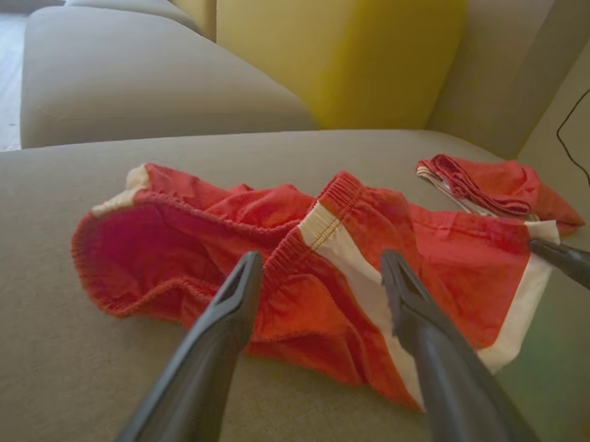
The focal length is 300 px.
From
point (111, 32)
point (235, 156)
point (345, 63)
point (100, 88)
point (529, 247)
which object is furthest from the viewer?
point (111, 32)

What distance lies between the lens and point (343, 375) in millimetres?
167

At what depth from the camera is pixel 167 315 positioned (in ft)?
0.578

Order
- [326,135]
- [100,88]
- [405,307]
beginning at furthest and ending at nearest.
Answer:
[100,88] > [326,135] > [405,307]

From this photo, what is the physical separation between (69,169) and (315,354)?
29.0cm

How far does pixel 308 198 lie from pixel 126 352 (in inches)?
5.46

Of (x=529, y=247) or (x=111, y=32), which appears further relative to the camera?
(x=111, y=32)

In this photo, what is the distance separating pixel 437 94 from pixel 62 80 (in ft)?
2.725

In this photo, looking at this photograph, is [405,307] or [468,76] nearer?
[405,307]

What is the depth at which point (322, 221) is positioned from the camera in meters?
0.163

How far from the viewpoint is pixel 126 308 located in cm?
16.2

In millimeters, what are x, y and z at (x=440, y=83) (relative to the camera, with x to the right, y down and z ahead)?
(377, -358, 759)

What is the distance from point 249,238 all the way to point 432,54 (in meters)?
0.748

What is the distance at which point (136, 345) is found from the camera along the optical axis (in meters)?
0.172

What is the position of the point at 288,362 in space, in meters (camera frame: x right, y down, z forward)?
(-0.004, 0.086, 0.178)

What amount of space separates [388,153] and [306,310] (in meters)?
0.355

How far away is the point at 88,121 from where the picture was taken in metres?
0.509

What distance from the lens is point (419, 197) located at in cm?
35.4

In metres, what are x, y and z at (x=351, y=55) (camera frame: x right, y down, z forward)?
(0.127, -0.369, 0.671)

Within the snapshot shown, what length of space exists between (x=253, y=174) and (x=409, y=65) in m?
0.571

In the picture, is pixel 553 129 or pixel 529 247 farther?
pixel 553 129

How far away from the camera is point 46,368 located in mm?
156

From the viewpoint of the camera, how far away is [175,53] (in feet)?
2.720
